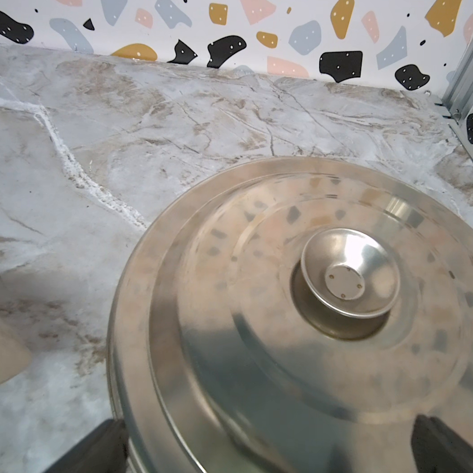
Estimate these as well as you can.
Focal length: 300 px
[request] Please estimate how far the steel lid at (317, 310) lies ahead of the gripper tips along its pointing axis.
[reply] Roughly 0.072 metres.
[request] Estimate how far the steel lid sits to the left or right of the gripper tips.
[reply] Right 0.022 metres.
